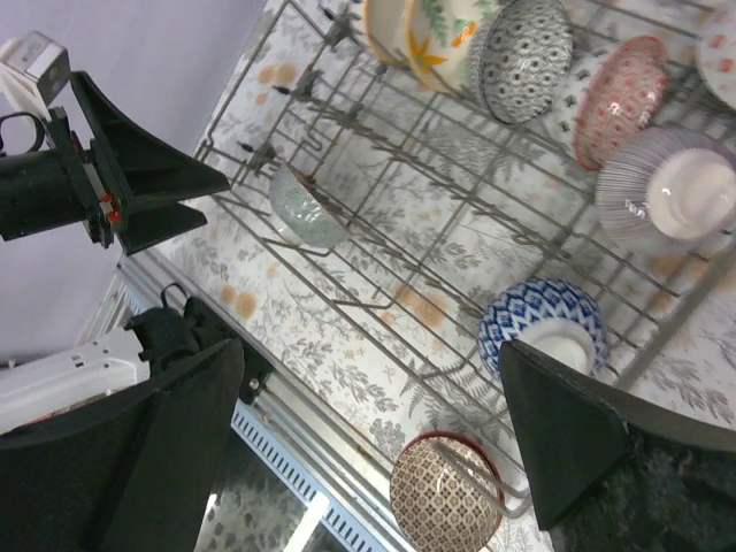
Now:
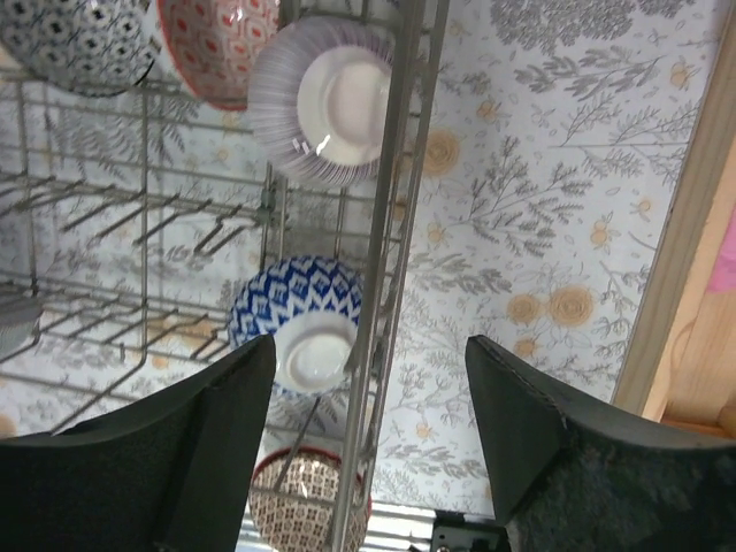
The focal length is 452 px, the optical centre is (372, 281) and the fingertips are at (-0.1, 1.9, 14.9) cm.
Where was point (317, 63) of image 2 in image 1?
[687, 153]
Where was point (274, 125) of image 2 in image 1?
[625, 180]
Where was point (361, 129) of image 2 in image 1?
[694, 211]
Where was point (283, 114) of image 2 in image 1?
[638, 175]
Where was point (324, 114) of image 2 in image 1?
[675, 188]
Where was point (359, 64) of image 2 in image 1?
[721, 166]
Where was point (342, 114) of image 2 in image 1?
[689, 193]
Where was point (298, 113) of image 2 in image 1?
[651, 179]
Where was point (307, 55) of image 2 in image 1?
[681, 145]
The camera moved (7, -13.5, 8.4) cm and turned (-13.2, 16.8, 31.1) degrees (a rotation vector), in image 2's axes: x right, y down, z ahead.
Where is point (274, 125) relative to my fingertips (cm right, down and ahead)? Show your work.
Same point in image 1: (625, 180)
Lens distortion: small
Corrected for the turn = (625, 180) rotated by (13.2, -16.8, -31.1) degrees = (381, -5)
Shift in y = -5 - 125 = -130 px
Pixels from centre = -5 - 281 = -286 px
Depth = (focal length · move down - pixels from centre · move ahead) / shift = (452 · (-13.5) - (-286) · 8.4) / (-130) = (-6102 - (-2402.4)) / (-130) = -3699.6 / (-130) = 28.5 cm
Right of the camera = (x - centre x) · depth / focal length = (274 - 372) · 28.5 / 452 = -6.2 cm
Down from the camera = (y - centre y) · depth / focal length = (125 - 281) · 28.5 / 452 = -9.8 cm
Offset = (right, down, depth) - fingertips = (-6.2, -9.8, 28.5) - (-0.1, 1.9, 14.9) = (-6.1, -11.7, 13.6) cm
Between the fingers? no
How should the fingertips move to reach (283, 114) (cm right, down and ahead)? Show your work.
Same point in image 1: (638, 175)
Lens distortion: small
Corrected for the turn = (638, 175) rotated by (13.2, -16.8, -31.1) degrees = (389, -15)
Shift in y = -15 - 114 = -129 px
Pixels from centre = -15 - 281 = -296 px
Depth = (focal length · move down - pixels from centre · move ahead) / shift = (452 · (-13.5) - (-296) · 8.4) / (-129) = (-6102 - (-2486.4)) / (-129) = -3615.6 / (-129) = 28.0 cm
Right of the camera = (x - centre x) · depth / focal length = (283 - 372) · 28.0 / 452 = -5.5 cm
Down from the camera = (y - centre y) · depth / focal length = (114 - 281) · 28.0 / 452 = -10.3 cm
Offset = (right, down, depth) - fingertips = (-5.5, -10.3, 28.0) - (-0.1, 1.9, 14.9) = (-5.4, -12.2, 13.1) cm
Between the fingers? no
